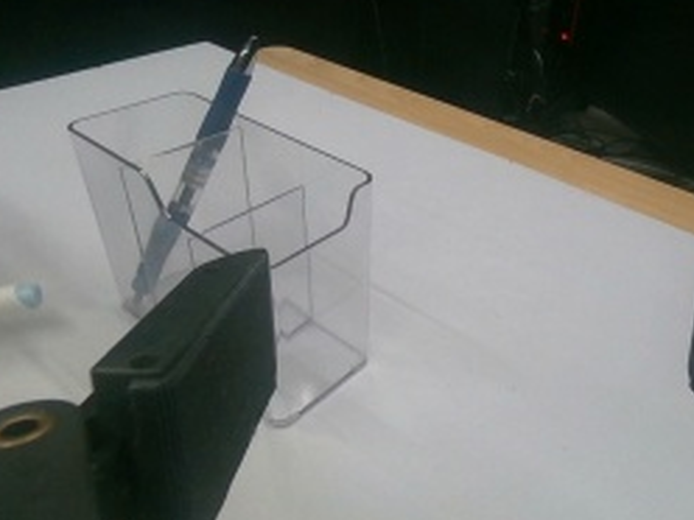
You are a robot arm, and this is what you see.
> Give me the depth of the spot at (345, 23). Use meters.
Estimated at 1.543 m.
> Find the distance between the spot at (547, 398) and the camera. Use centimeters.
Roughly 27.9 cm from the viewpoint.
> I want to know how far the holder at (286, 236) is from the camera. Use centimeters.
27.5 cm, roughly.
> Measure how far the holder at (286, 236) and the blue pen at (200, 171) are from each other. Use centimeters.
About 5.0 cm apart.
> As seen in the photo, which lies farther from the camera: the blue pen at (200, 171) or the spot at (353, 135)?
It's the spot at (353, 135).
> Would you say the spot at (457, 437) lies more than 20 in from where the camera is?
No.
